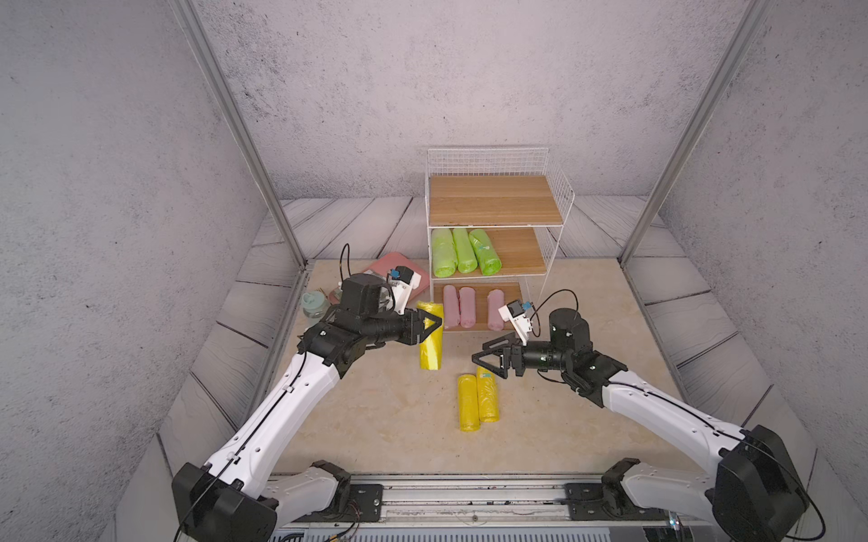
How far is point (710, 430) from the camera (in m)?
0.454
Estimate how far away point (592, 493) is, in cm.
75.1
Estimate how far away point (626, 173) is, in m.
1.024
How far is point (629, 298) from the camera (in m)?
1.130
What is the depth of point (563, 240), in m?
1.220
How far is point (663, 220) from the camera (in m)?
1.062
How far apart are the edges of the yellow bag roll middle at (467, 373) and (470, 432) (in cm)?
14.1
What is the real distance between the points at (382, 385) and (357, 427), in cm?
12.3
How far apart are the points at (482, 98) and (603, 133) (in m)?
0.349
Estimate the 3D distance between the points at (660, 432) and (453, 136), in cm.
81.9
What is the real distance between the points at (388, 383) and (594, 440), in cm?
54.3
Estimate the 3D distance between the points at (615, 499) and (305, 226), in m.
1.127
